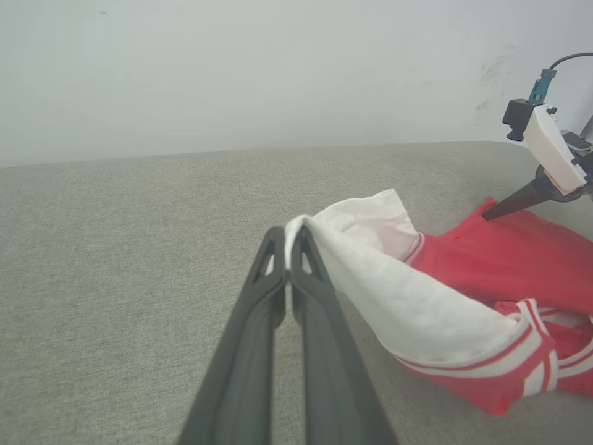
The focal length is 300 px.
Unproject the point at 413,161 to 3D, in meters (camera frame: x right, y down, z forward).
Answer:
(0.185, -0.098, 0.467)

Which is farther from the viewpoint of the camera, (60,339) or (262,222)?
(262,222)

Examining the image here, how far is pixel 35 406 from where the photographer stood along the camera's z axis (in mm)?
177

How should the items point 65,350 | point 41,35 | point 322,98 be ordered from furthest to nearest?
point 322,98
point 41,35
point 65,350

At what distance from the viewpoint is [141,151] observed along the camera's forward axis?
1.920 feet

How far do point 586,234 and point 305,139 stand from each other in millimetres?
505

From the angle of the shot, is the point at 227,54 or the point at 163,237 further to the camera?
the point at 227,54

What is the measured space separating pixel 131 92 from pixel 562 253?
66.9cm

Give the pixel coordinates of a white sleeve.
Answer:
(402, 296)

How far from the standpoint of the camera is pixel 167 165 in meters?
0.402

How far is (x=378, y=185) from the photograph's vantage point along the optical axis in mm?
392

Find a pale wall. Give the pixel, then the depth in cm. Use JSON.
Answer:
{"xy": [217, 67], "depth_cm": 53.1}

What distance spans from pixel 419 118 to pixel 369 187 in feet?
1.473

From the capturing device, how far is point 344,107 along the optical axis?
0.648 meters

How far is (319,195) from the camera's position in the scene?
0.359m

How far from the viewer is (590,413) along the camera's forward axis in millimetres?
213

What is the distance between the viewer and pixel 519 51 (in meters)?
0.686

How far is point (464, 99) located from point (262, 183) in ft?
2.093

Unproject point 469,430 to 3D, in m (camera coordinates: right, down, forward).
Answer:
(0.116, 0.139, 0.197)
